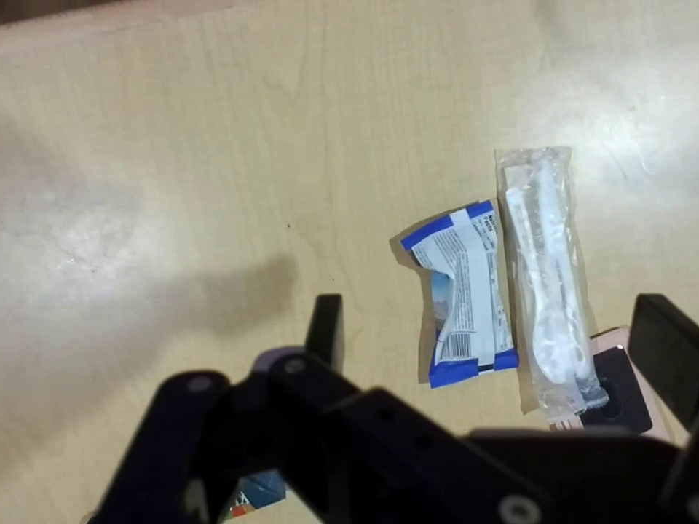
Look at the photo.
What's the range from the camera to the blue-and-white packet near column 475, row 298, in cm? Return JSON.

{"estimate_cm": 38.0}

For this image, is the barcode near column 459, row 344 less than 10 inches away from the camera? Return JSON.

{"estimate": false}

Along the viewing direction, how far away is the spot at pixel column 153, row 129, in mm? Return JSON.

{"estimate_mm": 403}

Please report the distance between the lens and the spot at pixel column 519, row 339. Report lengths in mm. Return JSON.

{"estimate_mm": 409}

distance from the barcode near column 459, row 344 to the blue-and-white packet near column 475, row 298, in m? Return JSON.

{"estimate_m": 0.040}

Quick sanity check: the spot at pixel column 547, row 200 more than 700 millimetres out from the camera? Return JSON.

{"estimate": false}

